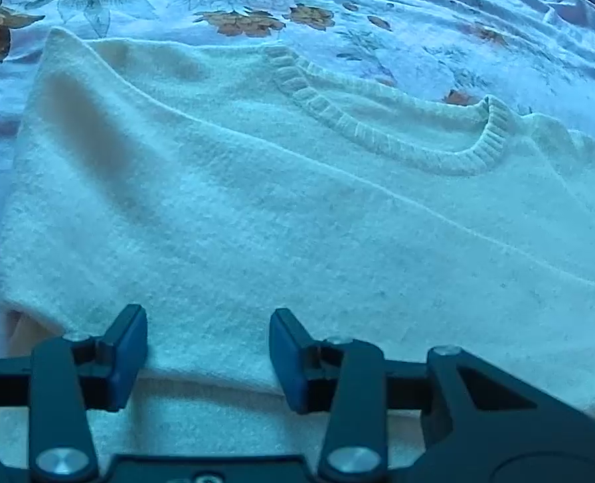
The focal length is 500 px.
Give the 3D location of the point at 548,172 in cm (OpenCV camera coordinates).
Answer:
(17.2, -4.3, 30.2)

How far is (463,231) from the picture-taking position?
9.30 inches

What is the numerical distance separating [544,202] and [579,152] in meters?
0.09

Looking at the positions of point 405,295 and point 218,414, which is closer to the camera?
point 218,414

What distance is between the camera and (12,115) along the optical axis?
0.691 ft

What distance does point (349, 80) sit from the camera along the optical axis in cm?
29.3

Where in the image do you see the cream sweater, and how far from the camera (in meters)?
(289, 217), 0.204 meters

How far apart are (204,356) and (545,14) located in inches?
26.45

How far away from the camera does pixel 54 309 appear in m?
0.14

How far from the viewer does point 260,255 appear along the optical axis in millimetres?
189

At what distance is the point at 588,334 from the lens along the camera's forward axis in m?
0.21

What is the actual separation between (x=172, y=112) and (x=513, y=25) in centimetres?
44.2

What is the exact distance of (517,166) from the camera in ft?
0.97

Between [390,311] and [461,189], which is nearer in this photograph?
[390,311]

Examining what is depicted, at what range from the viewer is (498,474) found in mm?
60

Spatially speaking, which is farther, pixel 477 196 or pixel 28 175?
pixel 477 196

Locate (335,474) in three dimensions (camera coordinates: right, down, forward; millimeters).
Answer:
(6, 31, 62)

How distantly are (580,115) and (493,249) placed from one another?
236mm
